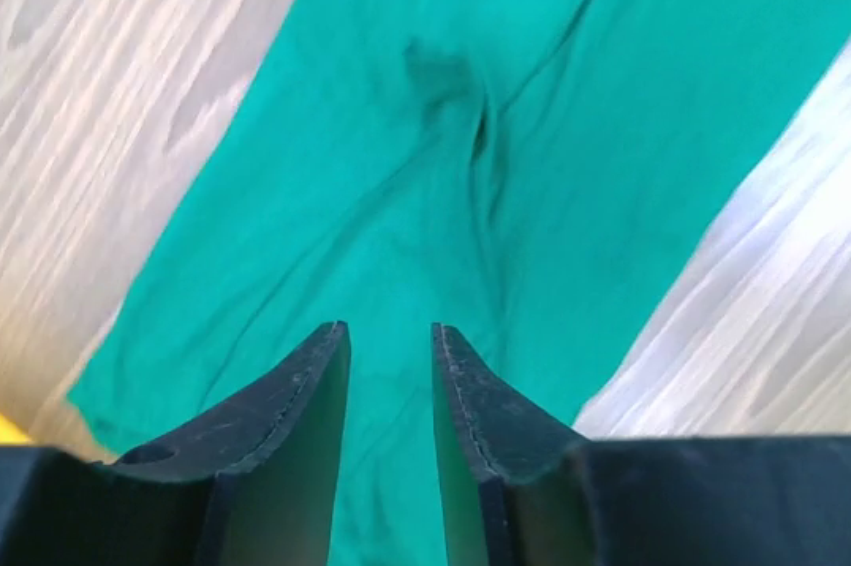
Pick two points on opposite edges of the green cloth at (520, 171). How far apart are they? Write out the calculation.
Real size ~ 20.7 cm
Endpoints: (291, 10), (673, 278)
Size in pixels = sqrt((673 - 291)**2 + (278 - 10)**2) = 467 px
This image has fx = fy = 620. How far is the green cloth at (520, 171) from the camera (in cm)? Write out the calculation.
Distance from the camera = focal length * real size / size in pixels = 620 * 20.7 / 467 = 27.5 cm
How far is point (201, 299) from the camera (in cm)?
29.5
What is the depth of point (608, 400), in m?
0.278
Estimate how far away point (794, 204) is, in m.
0.260
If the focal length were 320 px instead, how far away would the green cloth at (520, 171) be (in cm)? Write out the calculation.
Distance from the camera = focal length * real size / size in pixels = 320 * 20.7 / 467 = 14.2 cm
